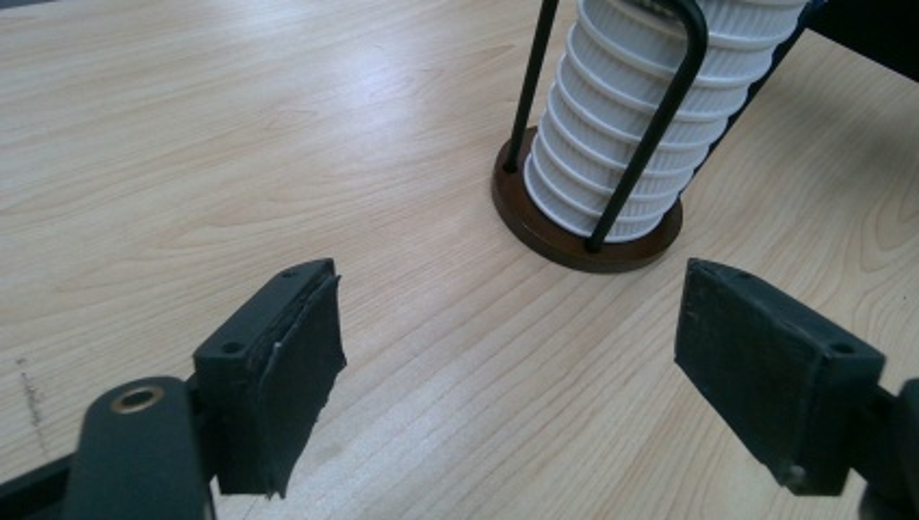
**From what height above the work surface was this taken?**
183 millimetres

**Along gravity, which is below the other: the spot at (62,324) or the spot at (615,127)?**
the spot at (62,324)

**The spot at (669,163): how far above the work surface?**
64 millimetres

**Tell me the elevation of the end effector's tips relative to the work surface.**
91 millimetres

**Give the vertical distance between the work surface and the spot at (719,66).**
108 millimetres

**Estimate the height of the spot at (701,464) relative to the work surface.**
0 millimetres

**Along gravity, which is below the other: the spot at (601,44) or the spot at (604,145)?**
the spot at (604,145)

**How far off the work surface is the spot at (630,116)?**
82 millimetres

